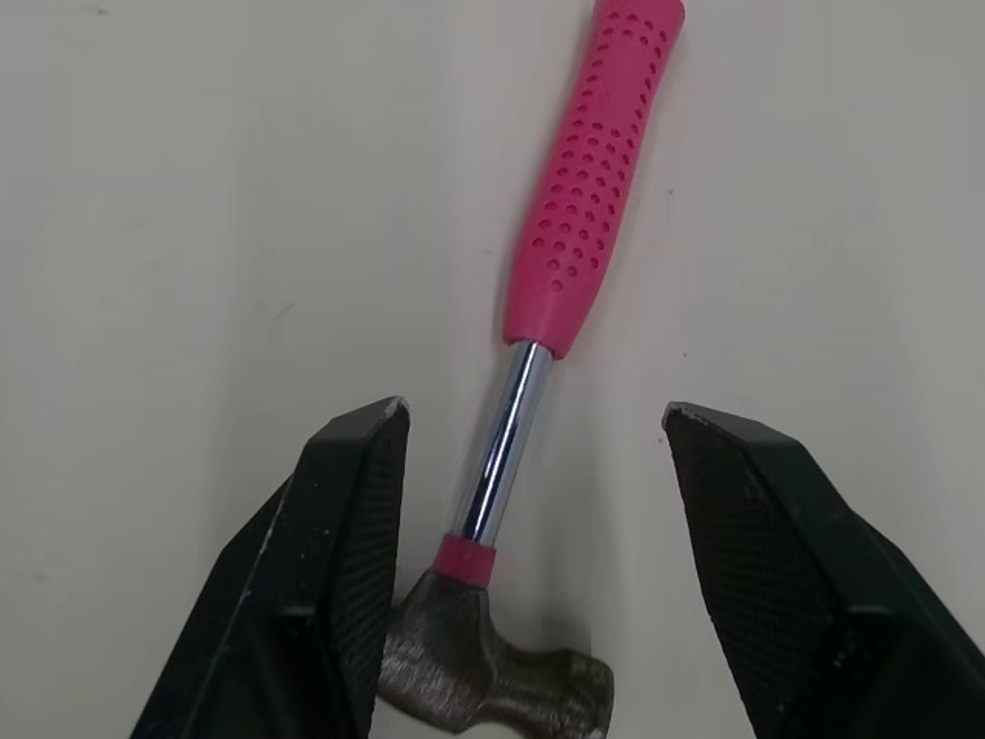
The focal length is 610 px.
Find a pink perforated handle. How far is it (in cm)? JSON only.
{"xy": [565, 245], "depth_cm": 13.7}
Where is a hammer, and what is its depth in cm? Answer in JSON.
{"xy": [456, 676], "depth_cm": 10.9}
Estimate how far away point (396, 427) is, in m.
0.093
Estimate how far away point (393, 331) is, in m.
0.138
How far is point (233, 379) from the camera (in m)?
0.132
